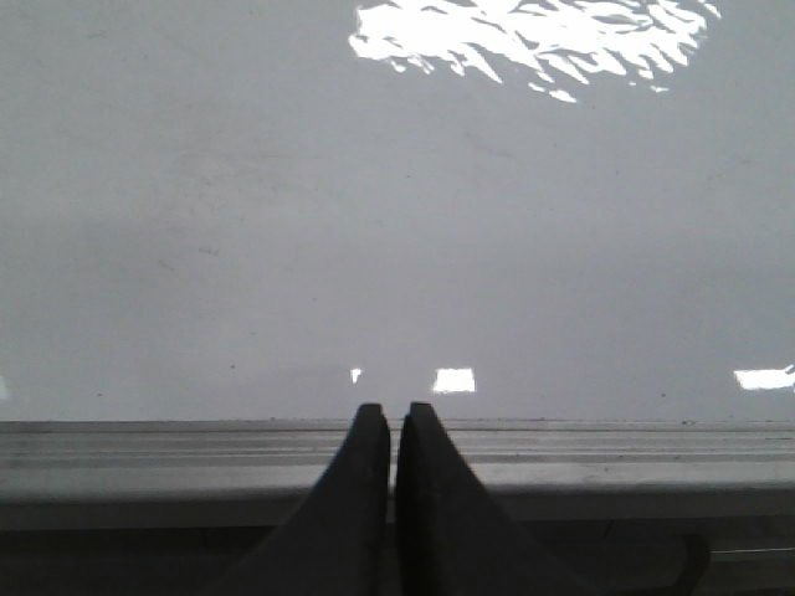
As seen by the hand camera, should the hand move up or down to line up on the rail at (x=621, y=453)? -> down
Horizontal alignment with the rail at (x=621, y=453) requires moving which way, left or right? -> right
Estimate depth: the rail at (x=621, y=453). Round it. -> 18 centimetres
